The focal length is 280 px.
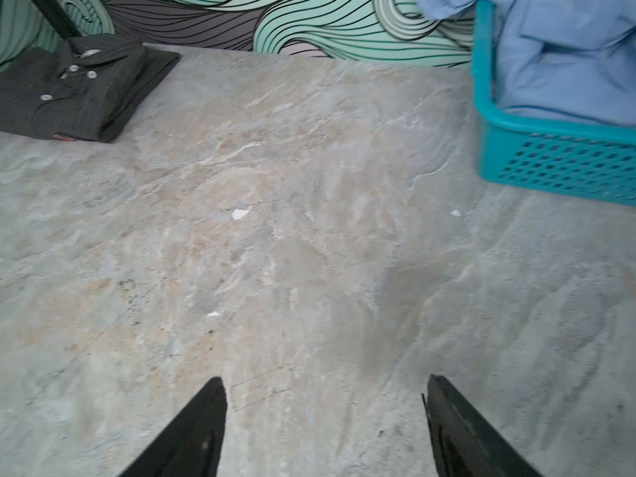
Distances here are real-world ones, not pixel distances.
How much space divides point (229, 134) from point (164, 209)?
137mm

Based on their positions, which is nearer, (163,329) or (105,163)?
(163,329)

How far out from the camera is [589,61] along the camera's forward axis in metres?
0.297

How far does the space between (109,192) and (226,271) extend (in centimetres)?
21.9

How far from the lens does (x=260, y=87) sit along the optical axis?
45.3cm

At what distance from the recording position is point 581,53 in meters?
0.300

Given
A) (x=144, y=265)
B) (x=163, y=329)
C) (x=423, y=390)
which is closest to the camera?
(x=423, y=390)

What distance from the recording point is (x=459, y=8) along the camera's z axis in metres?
0.320

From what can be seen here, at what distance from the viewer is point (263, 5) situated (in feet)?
1.512

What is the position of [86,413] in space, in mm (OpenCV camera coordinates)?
(-206, 145, 258)

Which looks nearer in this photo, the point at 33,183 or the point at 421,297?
the point at 421,297

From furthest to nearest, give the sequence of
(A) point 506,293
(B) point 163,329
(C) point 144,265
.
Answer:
(C) point 144,265 → (B) point 163,329 → (A) point 506,293

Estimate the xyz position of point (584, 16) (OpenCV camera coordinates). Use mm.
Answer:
(276, -216, 279)

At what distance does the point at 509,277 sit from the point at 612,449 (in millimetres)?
130

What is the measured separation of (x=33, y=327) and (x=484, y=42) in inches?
21.04

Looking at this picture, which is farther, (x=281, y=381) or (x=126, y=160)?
(x=126, y=160)

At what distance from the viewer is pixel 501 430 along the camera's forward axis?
215 millimetres

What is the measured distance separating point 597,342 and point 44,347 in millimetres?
515

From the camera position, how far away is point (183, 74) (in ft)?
1.646

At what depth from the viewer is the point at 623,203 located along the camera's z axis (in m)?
0.280

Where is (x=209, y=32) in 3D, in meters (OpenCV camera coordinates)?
(-0.205, -0.366, 0.527)

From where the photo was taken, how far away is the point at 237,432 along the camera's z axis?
0.236 meters

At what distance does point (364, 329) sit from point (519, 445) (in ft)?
0.446
